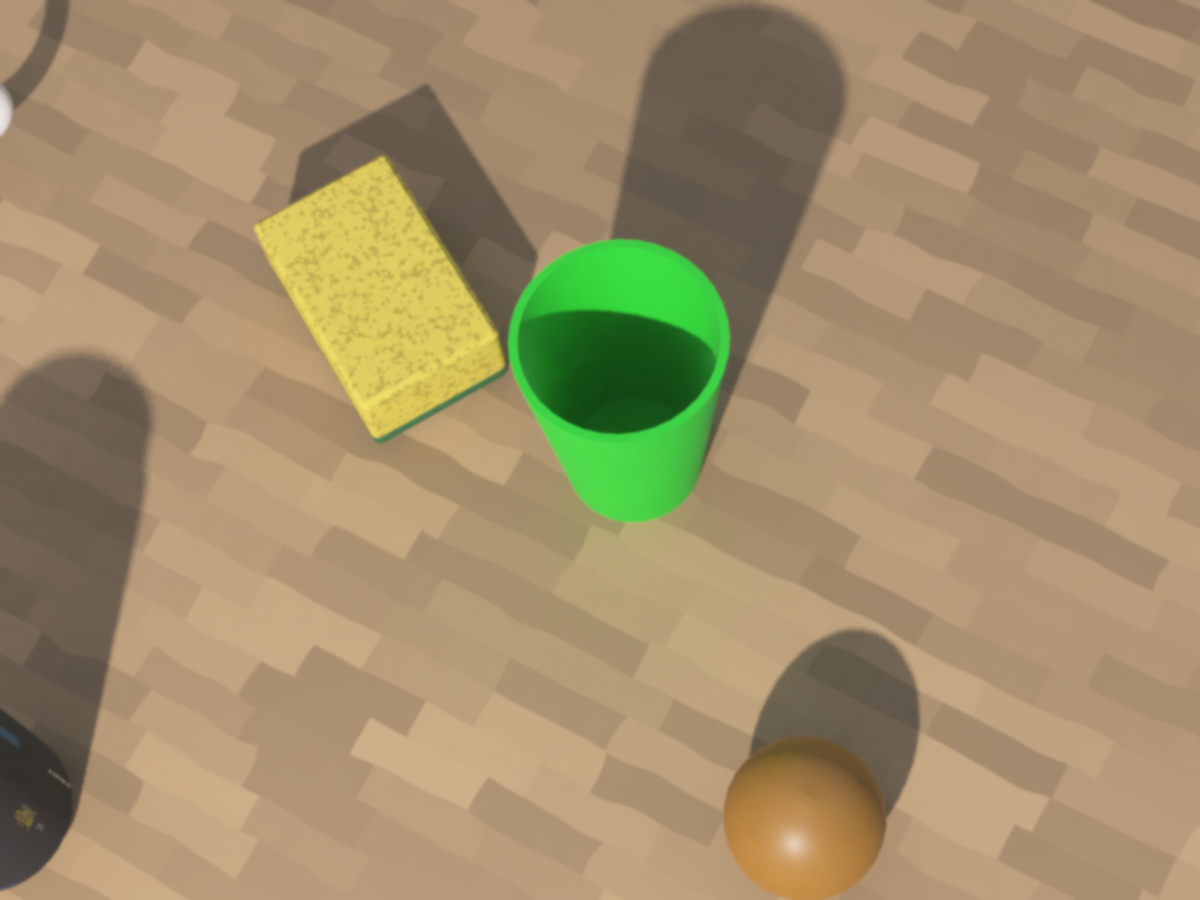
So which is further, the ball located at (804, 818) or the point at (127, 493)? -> the point at (127, 493)
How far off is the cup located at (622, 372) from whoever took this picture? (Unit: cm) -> 84.9 cm
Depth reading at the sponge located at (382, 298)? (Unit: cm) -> 85.0 cm
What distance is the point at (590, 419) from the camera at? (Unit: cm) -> 86.6 cm
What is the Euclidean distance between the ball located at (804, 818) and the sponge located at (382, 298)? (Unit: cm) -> 25.4 cm
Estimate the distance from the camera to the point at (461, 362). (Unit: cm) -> 84.7 cm
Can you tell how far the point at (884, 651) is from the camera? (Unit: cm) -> 83.1 cm
